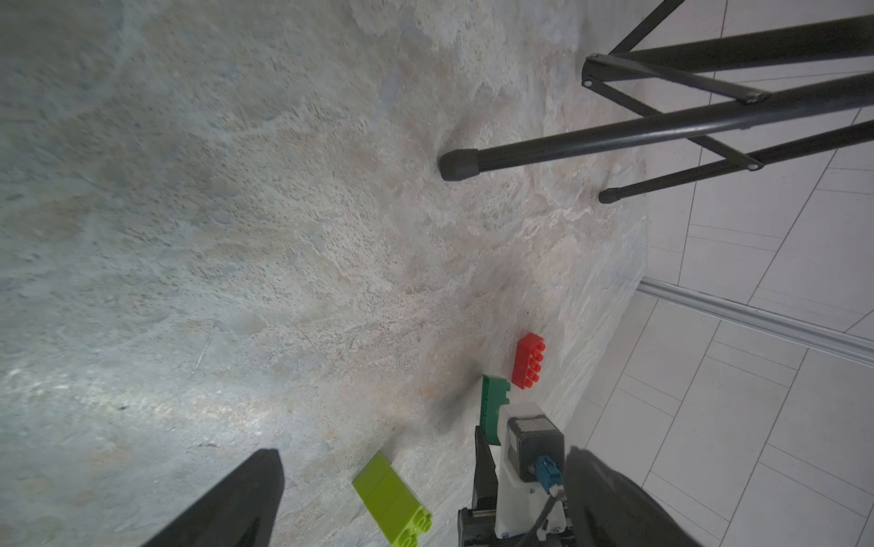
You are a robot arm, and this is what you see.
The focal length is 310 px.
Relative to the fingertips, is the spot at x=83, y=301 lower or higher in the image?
higher
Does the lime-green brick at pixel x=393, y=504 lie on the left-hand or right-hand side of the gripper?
left
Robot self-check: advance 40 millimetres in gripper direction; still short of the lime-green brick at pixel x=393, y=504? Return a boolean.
true
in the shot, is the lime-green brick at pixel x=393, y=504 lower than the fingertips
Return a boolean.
true
